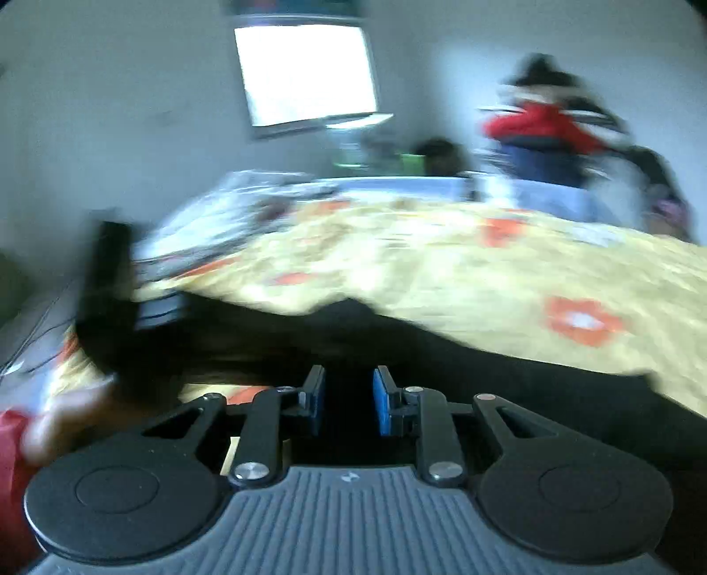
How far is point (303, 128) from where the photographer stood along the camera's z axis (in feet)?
7.250

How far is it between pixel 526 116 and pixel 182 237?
5.836 feet

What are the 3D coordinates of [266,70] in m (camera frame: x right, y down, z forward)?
(-0.612, -1.654, 1.948)

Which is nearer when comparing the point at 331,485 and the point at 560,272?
the point at 331,485

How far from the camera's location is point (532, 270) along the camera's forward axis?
0.412 m

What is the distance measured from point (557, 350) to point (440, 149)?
2.748 meters

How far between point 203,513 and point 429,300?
0.371m

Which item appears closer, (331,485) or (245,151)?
(331,485)

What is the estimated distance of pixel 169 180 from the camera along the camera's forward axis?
1.814 metres

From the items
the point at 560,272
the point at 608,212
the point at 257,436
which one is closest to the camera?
the point at 257,436

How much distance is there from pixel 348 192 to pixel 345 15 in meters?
2.120

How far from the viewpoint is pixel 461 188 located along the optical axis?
3.094ft

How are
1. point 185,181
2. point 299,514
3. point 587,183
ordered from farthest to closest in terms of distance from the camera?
point 185,181
point 587,183
point 299,514

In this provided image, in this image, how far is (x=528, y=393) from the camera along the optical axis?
8.22 inches

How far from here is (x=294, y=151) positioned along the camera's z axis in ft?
7.256

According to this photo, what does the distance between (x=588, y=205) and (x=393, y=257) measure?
69.9 centimetres

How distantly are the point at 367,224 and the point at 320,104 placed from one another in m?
2.033

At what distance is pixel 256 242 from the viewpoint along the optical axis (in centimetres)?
77.8

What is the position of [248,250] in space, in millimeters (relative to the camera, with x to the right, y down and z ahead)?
(-231, -107, 721)

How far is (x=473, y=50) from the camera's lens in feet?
6.667

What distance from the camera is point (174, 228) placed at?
3.749 feet

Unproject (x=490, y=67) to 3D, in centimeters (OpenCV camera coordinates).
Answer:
(113.0, -185.1, 201.5)

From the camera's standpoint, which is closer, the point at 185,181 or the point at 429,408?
the point at 429,408
